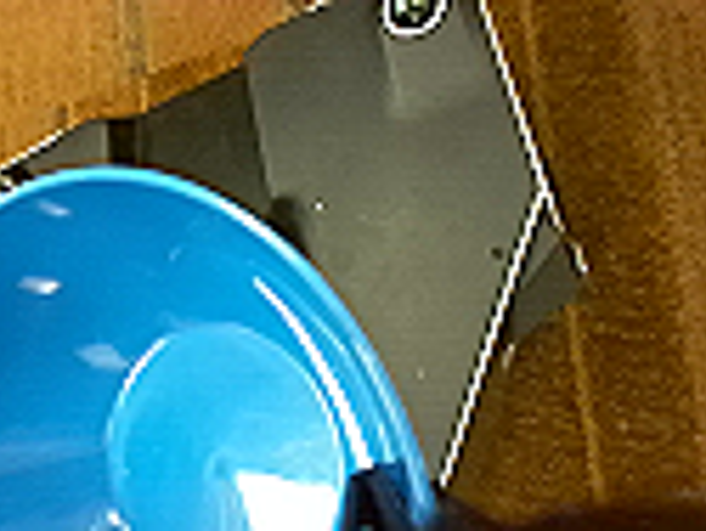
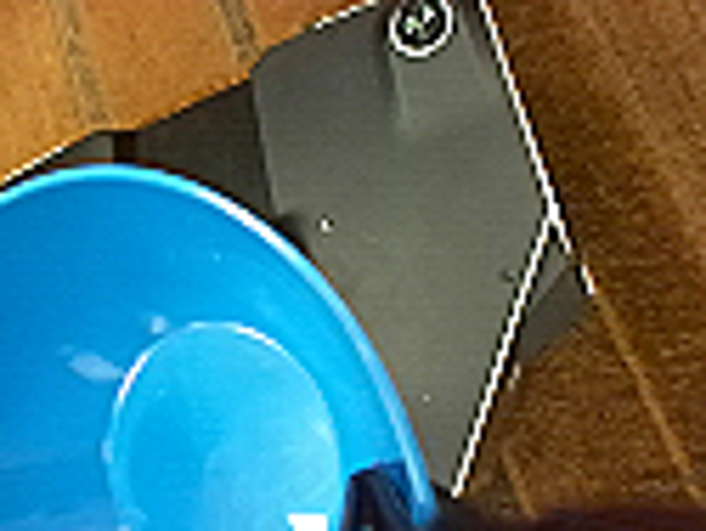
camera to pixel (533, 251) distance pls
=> 389mm
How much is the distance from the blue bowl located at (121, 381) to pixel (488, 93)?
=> 362mm
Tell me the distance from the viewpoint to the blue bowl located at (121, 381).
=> 186mm
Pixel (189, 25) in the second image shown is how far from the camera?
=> 867mm
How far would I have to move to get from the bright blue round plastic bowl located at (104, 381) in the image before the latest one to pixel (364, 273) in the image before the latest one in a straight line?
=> 276mm
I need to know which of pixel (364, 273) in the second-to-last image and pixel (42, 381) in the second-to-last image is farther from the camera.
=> Pixel (364, 273) in the second-to-last image
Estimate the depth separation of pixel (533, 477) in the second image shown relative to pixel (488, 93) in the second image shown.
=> 229mm
